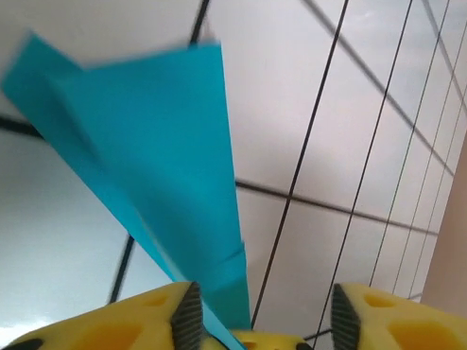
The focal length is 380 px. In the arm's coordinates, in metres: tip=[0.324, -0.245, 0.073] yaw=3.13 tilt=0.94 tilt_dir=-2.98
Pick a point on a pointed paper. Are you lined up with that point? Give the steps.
Pointed paper: pixel (149, 142)
Spot straight below the gripper: (118, 226)
Gap right in the picture ≈ 0.016 m
Gap up in the picture ≈ 0.027 m
Picture right, in the arm's axes = (cos(yaw), sin(yaw)) = (cos(3.13), sin(3.13)) = (-1.000, 0.012)
Picture up, in the arm's axes = (-sin(yaw), cos(yaw)) = (-0.012, -1.000)
Move = gap right · picture right + gap up · picture up = 0.016 · (-1.000, 0.012) + 0.027 · (-0.012, -1.000) = (-0.016, -0.027) m
Goal = tip + move = (0.324, -0.245) + (-0.016, -0.027) = (0.308, -0.272) m
Distance to move = √((-0.016)² + (-0.027)²) = 0.031 m
Lined up (within 0.02 m)? 0.031 ≥ 0.02, so no
